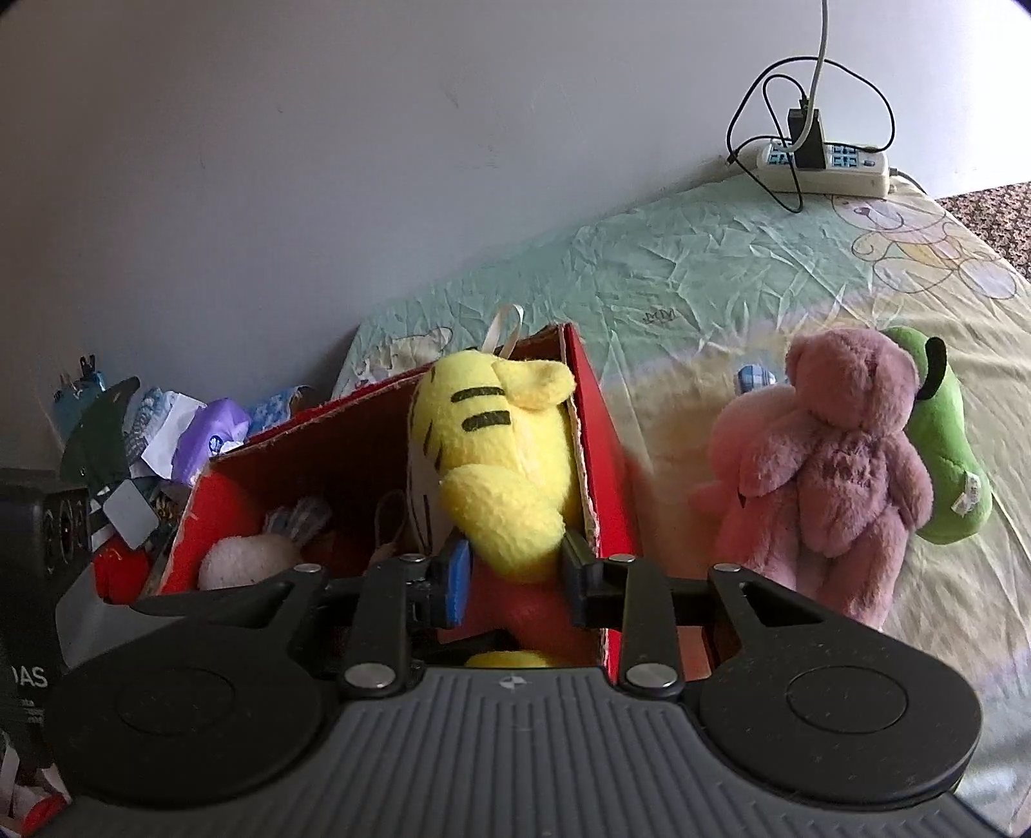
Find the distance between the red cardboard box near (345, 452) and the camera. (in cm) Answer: roughly 30.5 centimeters
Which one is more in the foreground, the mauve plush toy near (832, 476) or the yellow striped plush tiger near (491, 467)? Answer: the yellow striped plush tiger
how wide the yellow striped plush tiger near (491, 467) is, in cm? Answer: roughly 6.0 centimeters
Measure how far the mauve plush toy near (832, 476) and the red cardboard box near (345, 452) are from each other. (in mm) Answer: roughly 282 millimeters
